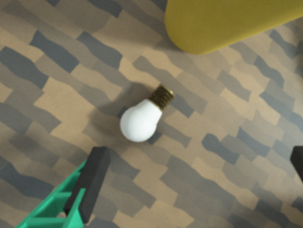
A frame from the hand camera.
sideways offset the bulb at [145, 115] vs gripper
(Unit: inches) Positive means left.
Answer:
1.2
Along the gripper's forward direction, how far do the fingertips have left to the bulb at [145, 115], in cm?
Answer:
2.7
